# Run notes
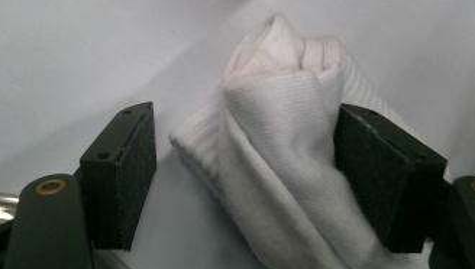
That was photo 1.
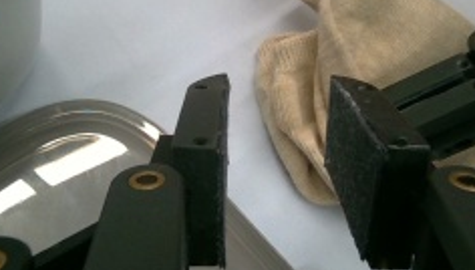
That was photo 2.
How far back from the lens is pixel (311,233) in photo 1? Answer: 7.6cm
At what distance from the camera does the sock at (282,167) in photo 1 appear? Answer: 7.6cm
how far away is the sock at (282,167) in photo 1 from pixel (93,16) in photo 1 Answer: 9.0cm
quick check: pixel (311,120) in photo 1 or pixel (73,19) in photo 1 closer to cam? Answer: Pixel (311,120) in photo 1
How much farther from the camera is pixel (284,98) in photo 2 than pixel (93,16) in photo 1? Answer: 3.9cm
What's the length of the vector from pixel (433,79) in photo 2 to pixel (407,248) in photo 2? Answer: 7.6cm
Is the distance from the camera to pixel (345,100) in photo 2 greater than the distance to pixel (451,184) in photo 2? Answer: Yes
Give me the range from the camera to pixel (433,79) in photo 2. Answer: 13.3cm
